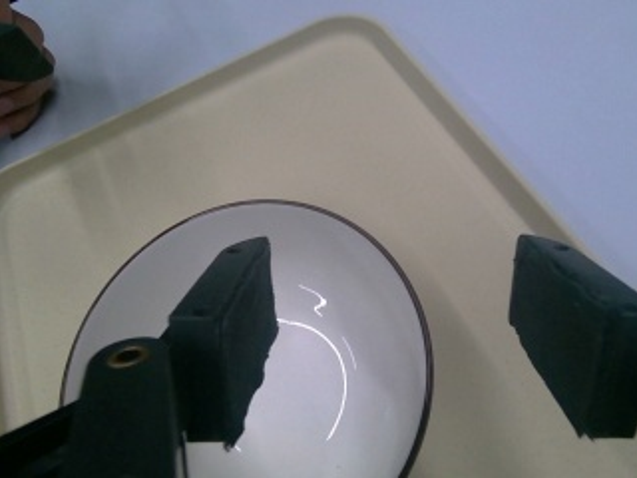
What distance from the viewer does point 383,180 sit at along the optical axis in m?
0.225

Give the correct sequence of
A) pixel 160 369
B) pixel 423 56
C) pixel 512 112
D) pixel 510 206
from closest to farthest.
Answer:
pixel 160 369 → pixel 510 206 → pixel 512 112 → pixel 423 56

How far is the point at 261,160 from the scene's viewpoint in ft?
0.809

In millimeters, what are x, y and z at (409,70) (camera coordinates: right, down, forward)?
(53, -97, 246)

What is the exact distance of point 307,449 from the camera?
172 mm

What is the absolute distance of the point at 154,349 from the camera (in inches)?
2.71

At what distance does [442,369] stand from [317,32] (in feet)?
0.711

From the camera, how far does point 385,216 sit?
215 mm

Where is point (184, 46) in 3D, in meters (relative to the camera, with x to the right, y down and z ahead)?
(-0.091, -0.132, 0.303)

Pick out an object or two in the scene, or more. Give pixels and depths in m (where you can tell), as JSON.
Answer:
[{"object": "tray", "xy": [231, 120], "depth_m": 0.264}, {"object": "bowl", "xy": [331, 299]}]

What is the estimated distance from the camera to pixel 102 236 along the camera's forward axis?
0.796 ft

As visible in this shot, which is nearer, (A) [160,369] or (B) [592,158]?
(A) [160,369]

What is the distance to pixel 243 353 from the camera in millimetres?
78

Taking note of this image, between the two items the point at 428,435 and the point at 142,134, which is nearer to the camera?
the point at 428,435

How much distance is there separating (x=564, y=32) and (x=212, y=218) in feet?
0.780

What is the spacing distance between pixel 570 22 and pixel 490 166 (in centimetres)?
12.5

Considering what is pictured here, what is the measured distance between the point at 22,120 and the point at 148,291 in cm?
19.9

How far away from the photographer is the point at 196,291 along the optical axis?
0.255 feet
